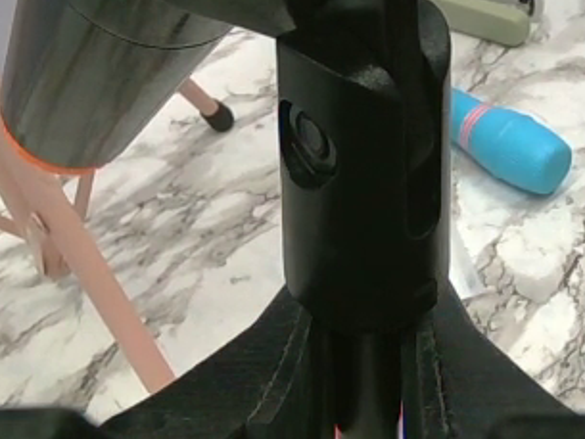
* **pixel 265,8 to pixel 562,347 dist (inches):** 13.9
* **pixel 499,386 distance to camera (inches):** 3.3
* **the black microphone near 98,6 camera range (inches):** 4.4
* **true distance pixel 311,269 to the black microphone near 98,6 (inches):** 1.9
* **sensor-to-pixel 169,284 distance (inches):** 18.8
